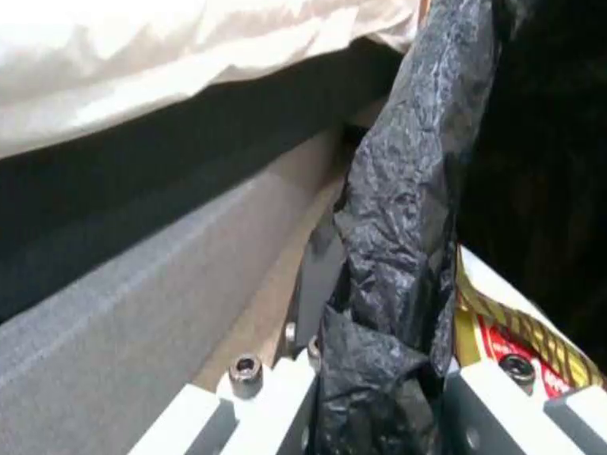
Q: What's farther from the viewpoint: pixel column 23, row 82 or pixel column 250, row 245? Reply in plain English.
A: Pixel column 250, row 245, by depth.
Q: From this vantage point, how far off is pixel column 28, row 351? Measure in cm. Reply in plain English.
A: It's 31.6 cm away.
Q: Work out how far pixel column 353, row 70 is from the camera's viewpoint. Measure in cm. Reply in plain English.
A: Roughly 67.8 cm from the viewpoint.
Q: Quick one: depth of pixel column 118, row 208? Measure in cm. Reply in plain English.
A: Roughly 37.8 cm from the viewpoint.
Q: I'd like to know which is nearer the camera: pixel column 131, row 46 or pixel column 145, row 308. Reply in plain English.
A: The nearer one is pixel column 131, row 46.
Q: How far is it from pixel column 353, row 70 over to pixel column 23, row 82? Measure in cm. Reply in plain English.
A: Approximately 52.5 cm.
